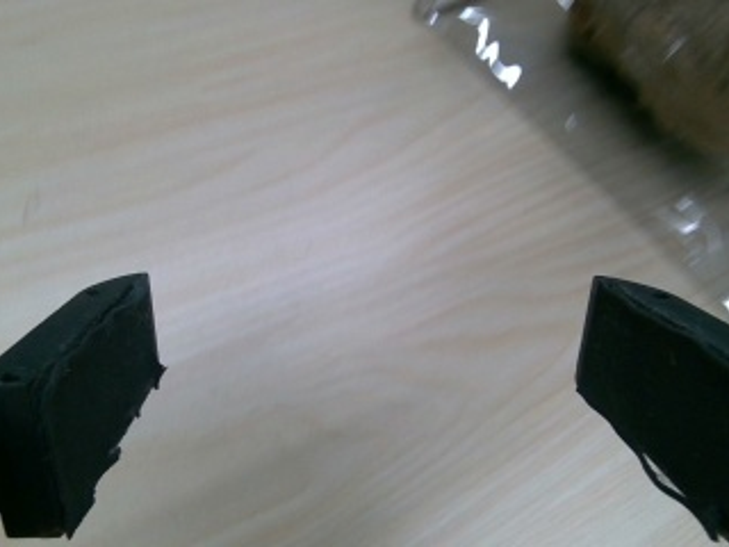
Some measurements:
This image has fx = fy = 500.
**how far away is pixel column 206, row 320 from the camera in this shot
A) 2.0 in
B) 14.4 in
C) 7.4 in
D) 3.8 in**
C

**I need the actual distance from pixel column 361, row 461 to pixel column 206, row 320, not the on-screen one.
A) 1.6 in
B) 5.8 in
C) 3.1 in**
C

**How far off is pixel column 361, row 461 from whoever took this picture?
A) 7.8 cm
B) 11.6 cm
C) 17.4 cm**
C

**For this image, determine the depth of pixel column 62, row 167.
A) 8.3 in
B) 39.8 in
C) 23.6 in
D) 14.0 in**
A

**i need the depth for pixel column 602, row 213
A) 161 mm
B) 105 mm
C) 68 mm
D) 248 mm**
D

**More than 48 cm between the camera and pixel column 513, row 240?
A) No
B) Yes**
A

